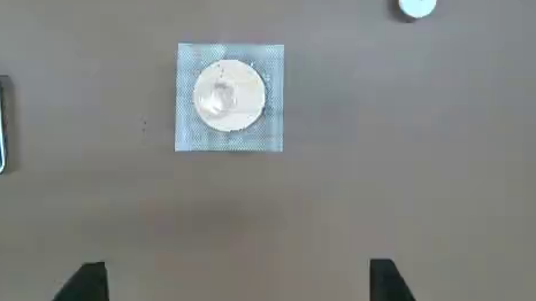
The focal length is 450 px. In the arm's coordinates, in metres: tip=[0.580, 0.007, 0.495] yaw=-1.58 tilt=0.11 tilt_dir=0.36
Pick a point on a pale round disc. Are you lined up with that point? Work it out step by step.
Pale round disc: at (228, 97)
Going straight down, the gripper lands at: (273, 149)
Gap right in the image ≈ -0.052 m
Gap up in the image ≈ 0.062 m
Image right, in the arm's axes = (cos(yaw), sin(yaw)) = (cos(-1.58), sin(-1.58)) = (-0.009, -1.000)
Image up, in the arm's axes = (-sin(yaw), cos(yaw)) = (1.000, -0.009)
Move = gap right × image right + gap up × image up = -0.052 × (-0.009, -1.000) + 0.062 × (1.000, -0.009) = (0.062, 0.051) m
New position = tip + move = (0.580, 0.007) + (0.062, 0.051) = (0.642, 0.058) m
Distance to move = √(0.062² + 0.051²) = 0.080 m
Lined up (within 0.02 m)? 0.080 ≥ 0.02, so no
